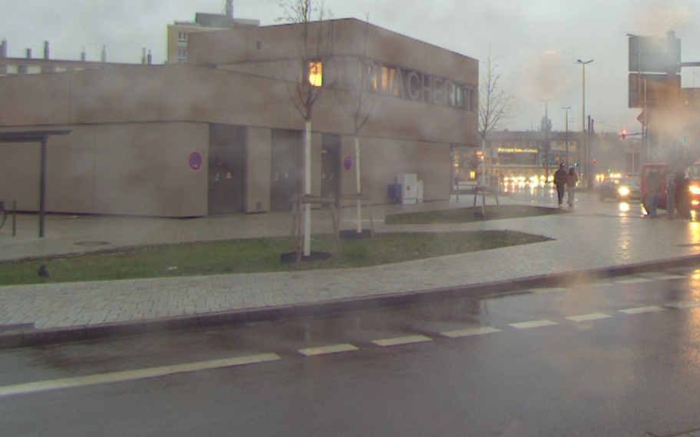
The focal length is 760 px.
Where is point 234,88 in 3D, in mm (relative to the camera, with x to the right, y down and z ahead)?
(-3732, -4128, 25572)

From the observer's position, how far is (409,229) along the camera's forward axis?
1946 centimetres

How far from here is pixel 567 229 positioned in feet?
58.6

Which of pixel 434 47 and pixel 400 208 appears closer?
pixel 400 208

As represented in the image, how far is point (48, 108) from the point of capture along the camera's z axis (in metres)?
26.9

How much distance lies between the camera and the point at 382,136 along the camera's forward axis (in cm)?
3366

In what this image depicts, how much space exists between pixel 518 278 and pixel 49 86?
21413 millimetres

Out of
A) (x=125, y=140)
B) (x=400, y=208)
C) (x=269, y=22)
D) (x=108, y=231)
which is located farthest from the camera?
(x=269, y=22)

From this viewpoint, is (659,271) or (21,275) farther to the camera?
(21,275)

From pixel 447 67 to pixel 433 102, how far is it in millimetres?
2415

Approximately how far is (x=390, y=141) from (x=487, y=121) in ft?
29.4

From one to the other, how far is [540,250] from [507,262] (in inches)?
75.4

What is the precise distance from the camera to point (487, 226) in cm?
1918

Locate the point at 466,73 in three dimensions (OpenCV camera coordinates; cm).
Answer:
(639, -764, 4082)

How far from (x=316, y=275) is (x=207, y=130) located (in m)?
14.7

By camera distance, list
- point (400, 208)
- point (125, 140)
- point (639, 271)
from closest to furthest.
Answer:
point (639, 271)
point (125, 140)
point (400, 208)

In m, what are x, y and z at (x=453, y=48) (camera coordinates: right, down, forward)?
(5.43, -8.64, 39.32)

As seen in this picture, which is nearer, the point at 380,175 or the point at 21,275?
the point at 21,275

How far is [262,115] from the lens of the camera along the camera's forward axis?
26.8 m

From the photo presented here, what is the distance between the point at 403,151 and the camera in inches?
1388

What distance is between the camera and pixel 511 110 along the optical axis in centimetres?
2551

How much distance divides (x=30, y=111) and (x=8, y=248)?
1222cm

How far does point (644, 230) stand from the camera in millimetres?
16642
